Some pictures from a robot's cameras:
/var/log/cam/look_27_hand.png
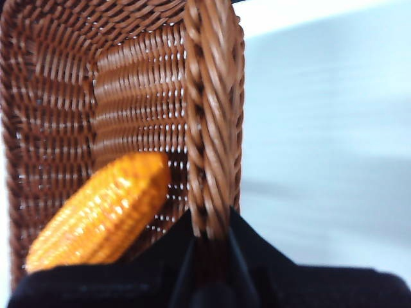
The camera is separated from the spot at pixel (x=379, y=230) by 0.232 m.
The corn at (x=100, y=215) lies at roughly 0.167 m from the camera.
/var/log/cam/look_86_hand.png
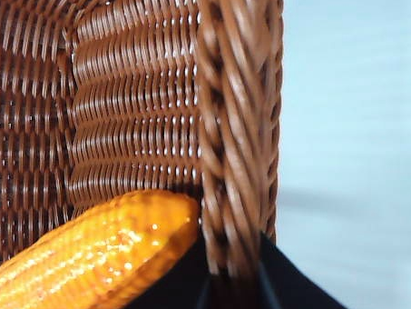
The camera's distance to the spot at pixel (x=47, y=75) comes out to 0.252 m.
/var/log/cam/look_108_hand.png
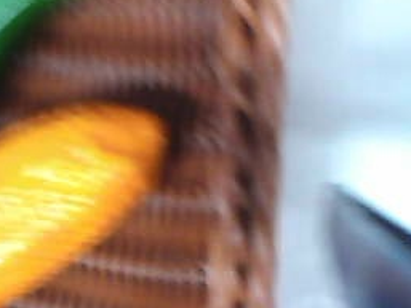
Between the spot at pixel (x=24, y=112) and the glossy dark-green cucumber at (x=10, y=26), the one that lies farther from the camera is the spot at pixel (x=24, y=112).
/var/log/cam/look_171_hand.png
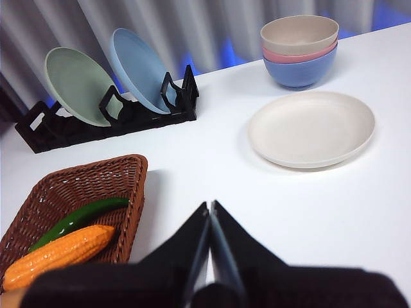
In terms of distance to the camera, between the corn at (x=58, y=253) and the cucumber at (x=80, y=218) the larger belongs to the cucumber.
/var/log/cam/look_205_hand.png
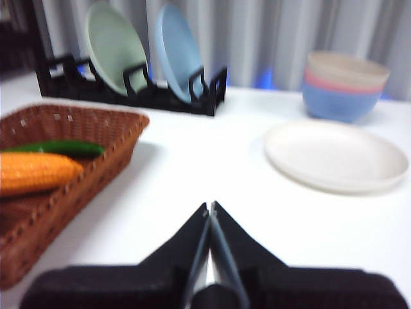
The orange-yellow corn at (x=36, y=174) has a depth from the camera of 0.302 m.
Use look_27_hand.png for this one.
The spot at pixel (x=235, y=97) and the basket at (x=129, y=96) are 0.139 m apart.
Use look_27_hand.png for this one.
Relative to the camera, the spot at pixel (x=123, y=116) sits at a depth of 0.227 m.
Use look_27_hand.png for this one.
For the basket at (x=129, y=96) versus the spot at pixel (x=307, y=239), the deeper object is the spot at pixel (x=307, y=239).
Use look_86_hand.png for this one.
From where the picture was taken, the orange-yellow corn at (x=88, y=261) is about 0.148 m away.
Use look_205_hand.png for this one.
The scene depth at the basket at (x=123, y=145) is 0.338 m.
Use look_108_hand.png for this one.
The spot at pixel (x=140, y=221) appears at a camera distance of 0.243 m.
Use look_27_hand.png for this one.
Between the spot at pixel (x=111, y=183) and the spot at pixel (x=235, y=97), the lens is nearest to the spot at pixel (x=235, y=97).
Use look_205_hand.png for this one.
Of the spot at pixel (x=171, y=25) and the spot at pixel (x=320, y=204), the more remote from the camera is the spot at pixel (x=171, y=25).
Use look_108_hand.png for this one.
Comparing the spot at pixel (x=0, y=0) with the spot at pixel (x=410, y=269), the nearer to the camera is the spot at pixel (x=410, y=269).
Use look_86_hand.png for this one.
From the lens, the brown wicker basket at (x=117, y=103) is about 0.227 m away.
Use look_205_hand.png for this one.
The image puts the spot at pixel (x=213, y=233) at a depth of 0.112 m.
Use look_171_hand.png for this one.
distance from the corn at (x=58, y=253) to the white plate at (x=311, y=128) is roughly 0.417 m
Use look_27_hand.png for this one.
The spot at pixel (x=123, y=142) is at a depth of 0.225 m.
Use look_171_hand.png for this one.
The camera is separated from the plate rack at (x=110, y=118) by 0.625 m.
